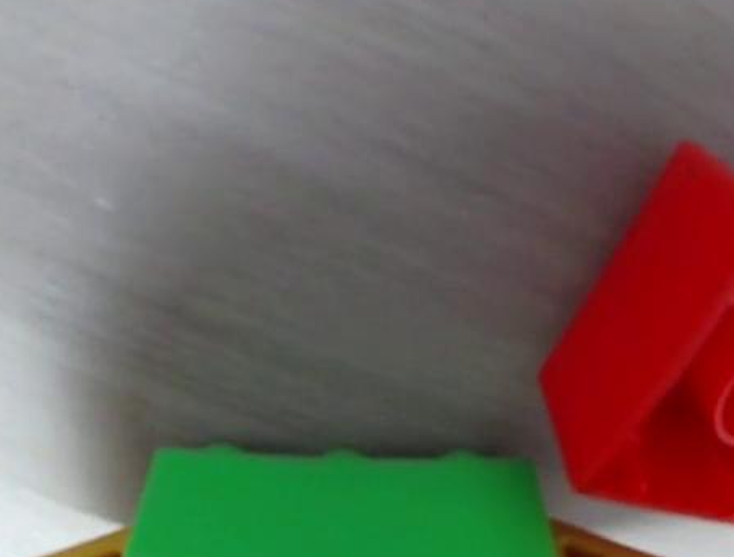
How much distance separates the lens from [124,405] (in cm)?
8.5

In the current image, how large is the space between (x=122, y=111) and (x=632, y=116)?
0.173 ft

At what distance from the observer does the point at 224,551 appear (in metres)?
0.069

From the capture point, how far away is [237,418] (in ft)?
0.282

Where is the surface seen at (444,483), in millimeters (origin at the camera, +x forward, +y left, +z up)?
(79, -9, -25)

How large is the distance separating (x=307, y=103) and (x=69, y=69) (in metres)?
0.025

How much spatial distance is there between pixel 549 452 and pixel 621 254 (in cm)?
3.3

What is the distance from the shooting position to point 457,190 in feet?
0.231

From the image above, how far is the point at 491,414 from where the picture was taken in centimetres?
8.6

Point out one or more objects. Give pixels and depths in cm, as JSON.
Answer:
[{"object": "green brick", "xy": [341, 518], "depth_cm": 7.4}]

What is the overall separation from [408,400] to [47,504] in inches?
2.43

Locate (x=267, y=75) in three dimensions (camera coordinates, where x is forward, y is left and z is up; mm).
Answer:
(64, 10, 20)

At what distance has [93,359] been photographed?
0.269ft

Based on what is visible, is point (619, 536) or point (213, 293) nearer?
point (213, 293)

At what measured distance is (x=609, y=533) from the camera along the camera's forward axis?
0.329 feet

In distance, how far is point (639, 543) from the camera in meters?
0.102

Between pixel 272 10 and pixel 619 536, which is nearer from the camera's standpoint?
pixel 272 10
